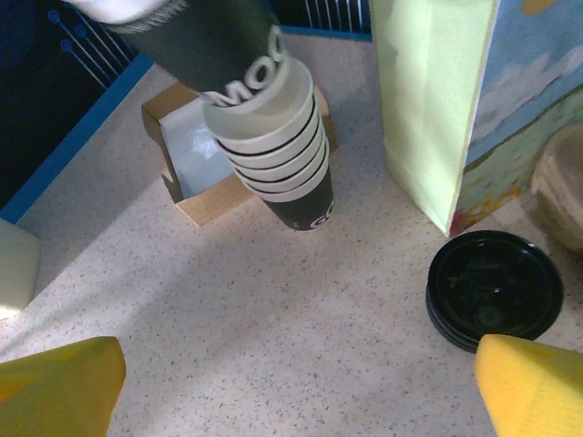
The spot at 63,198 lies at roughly 55.5 cm from the camera.
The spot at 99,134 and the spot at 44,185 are 12.4 cm apart.
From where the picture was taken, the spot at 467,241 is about 29.1 cm away.
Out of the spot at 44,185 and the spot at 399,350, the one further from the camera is the spot at 44,185.
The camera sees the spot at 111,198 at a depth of 52.4 cm.
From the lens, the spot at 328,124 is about 41.6 cm away.
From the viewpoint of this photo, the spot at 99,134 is 60.6 cm away.
